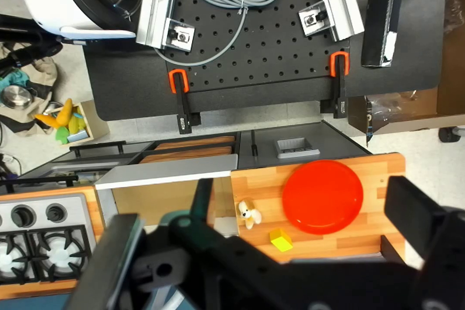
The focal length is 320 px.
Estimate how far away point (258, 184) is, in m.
0.728
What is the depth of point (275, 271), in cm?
8.4
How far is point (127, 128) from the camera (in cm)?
128.5
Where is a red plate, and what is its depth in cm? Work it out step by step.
Location: (322, 197)
Endpoints: (281, 197), (363, 197)
Size in the image = 363 - 281 = 82 px
Real size ≈ 18.4 cm
Depth = focal length * real size / size in the image = 320 * 18.4 / 82 = 71.8 cm
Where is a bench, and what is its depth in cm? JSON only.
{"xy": [376, 170], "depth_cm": 71.3}
